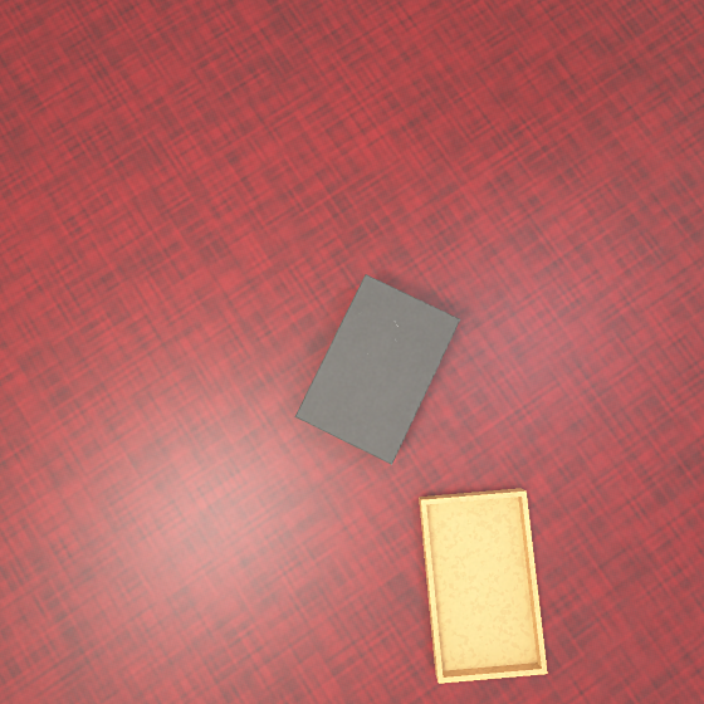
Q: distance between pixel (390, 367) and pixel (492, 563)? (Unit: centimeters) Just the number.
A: 15.3
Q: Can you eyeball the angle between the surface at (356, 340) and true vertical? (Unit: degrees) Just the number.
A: 90
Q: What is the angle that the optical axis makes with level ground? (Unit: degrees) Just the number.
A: 84
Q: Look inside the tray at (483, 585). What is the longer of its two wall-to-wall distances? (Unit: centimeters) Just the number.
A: 11.0
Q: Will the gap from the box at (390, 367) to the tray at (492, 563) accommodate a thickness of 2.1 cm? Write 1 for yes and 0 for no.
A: 1
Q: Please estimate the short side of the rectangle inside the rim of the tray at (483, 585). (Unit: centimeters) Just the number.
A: 6.5
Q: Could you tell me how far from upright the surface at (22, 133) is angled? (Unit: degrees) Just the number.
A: 90
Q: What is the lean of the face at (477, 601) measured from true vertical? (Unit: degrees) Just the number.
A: 90
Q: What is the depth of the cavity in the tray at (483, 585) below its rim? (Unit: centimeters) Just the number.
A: 0.8
